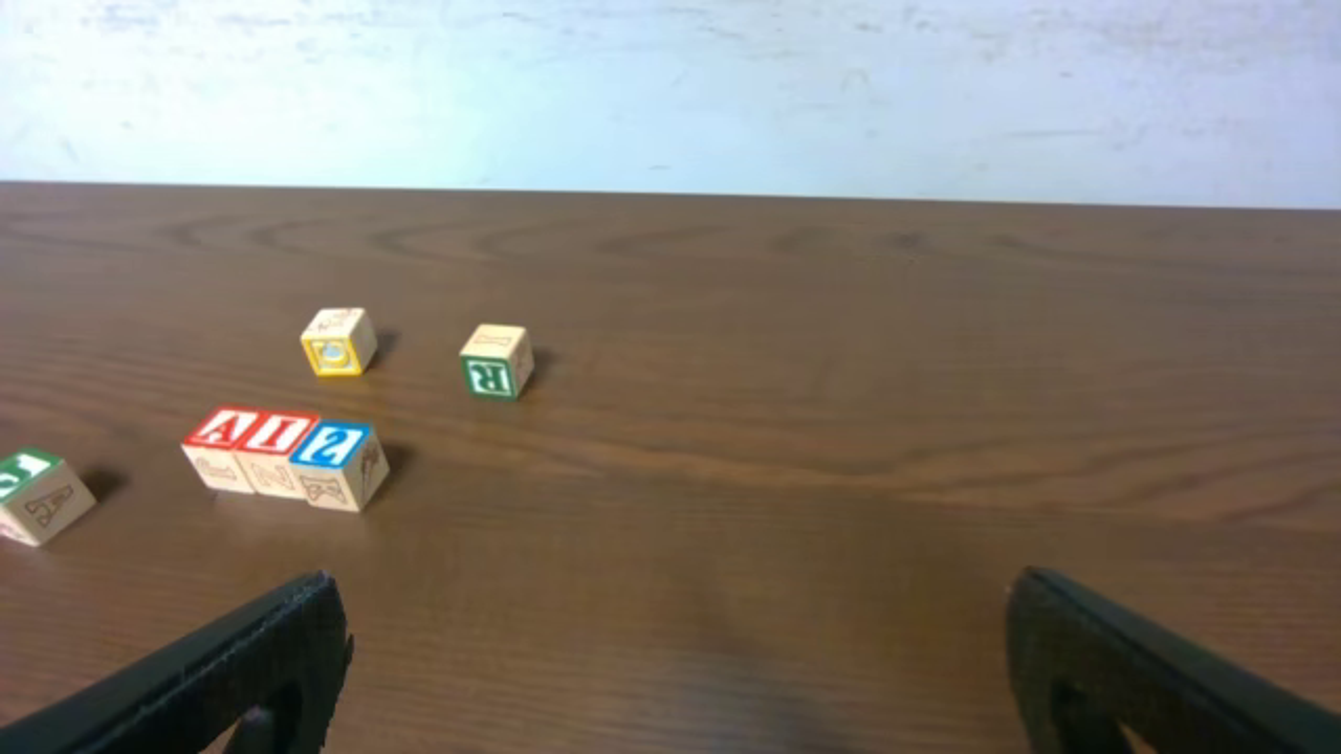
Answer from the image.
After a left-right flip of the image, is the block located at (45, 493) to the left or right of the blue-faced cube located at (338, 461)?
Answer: right
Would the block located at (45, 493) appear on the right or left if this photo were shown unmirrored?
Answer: left
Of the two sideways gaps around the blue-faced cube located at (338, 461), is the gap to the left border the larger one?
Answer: no
